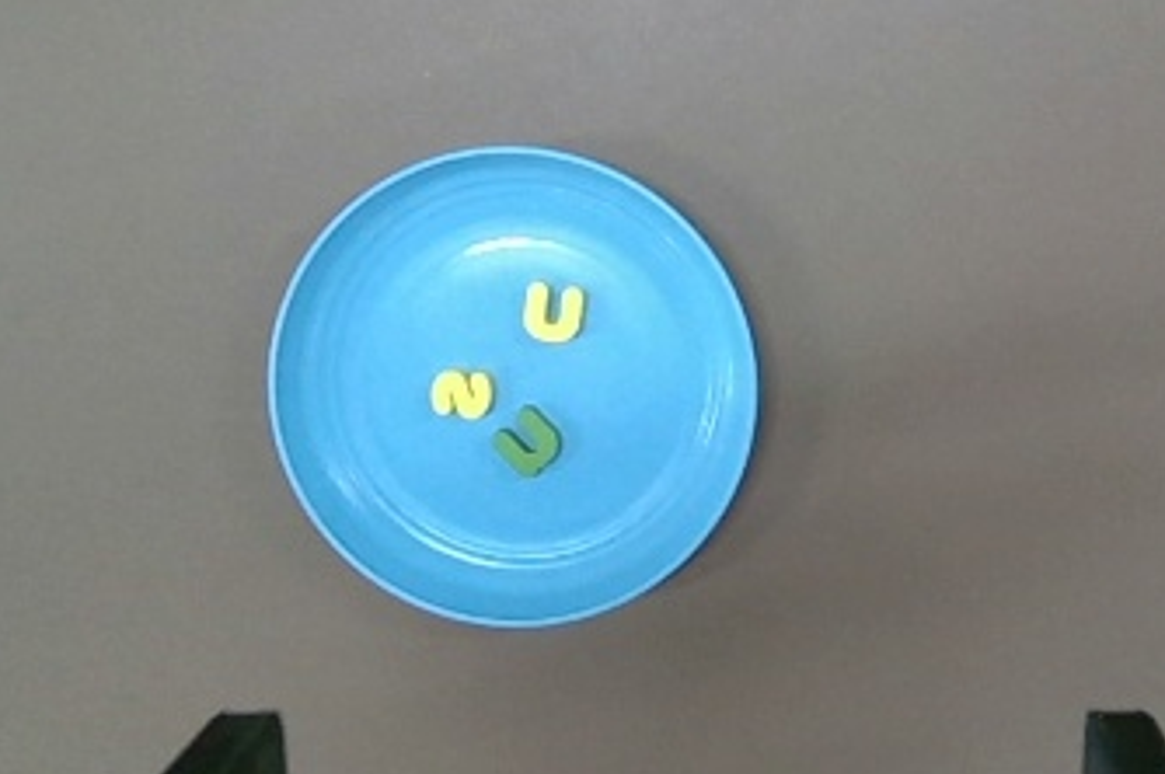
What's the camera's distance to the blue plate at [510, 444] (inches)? about 22.0 inches
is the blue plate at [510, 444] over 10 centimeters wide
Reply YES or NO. YES
